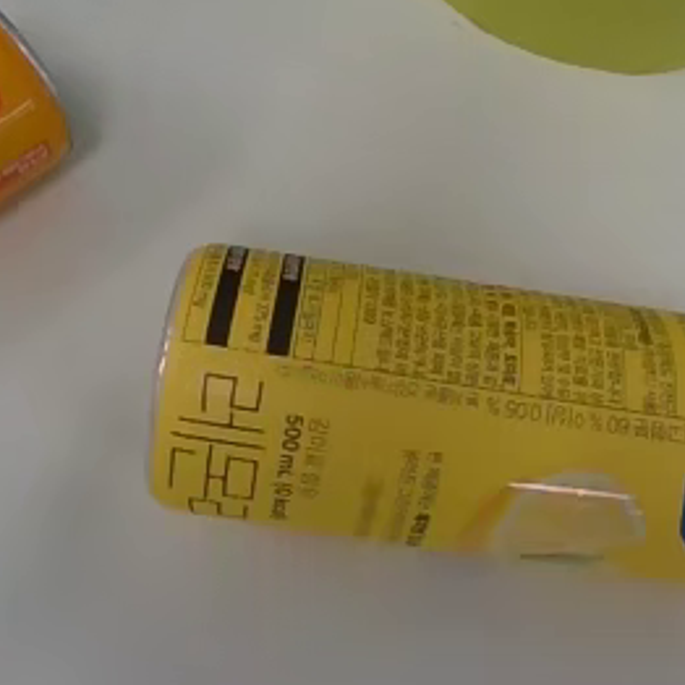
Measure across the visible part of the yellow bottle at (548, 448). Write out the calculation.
True size ≈ 5.8 cm
Edge pixels: (532, 557), (572, 299)
Size in the image = √((572 - 532)² + (557 - 299)²) = 261 px
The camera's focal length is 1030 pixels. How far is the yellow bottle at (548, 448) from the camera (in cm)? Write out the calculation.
Depth = focal length × true size / size in the image = 1030 × 5.8 / 261 = 22.9 cm
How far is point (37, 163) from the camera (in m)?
0.278
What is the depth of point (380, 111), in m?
0.323
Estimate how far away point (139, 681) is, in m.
0.246
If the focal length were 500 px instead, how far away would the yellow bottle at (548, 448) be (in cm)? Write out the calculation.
Depth = focal length × true size / size in the image = 500 × 5.8 / 261 = 11.1 cm
